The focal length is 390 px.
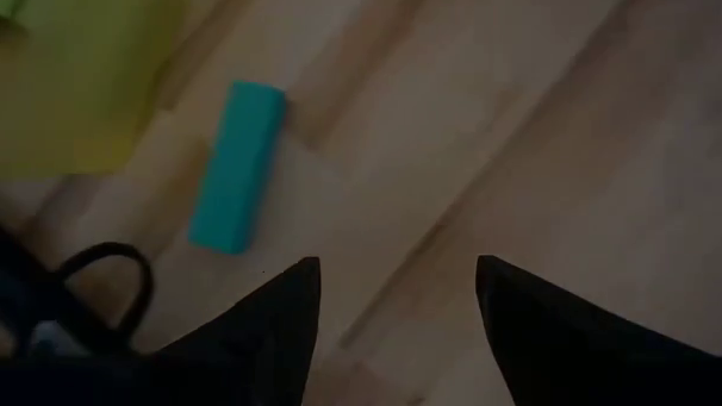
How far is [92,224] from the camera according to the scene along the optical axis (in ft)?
0.644

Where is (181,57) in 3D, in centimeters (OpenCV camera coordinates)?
(-9.0, -7.3, 19.2)

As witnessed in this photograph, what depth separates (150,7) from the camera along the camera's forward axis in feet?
0.580

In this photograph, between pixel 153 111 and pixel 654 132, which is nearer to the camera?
pixel 654 132

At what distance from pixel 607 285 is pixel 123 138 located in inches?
9.29

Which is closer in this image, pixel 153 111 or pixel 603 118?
pixel 603 118

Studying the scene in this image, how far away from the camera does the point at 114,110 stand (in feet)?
0.580

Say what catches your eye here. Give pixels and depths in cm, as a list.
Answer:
- cyan block (237,166): 17.4 cm

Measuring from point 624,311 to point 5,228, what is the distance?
30.8 cm

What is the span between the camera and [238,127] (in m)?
0.174

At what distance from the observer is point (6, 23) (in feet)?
0.621

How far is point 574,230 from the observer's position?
17.1 centimetres

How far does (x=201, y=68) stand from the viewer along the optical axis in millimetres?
191

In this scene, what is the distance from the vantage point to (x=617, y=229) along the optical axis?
0.554 ft

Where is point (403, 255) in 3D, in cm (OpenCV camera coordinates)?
(2.0, 2.4, 17.9)

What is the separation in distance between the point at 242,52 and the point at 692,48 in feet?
0.669

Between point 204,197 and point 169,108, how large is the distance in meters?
0.053
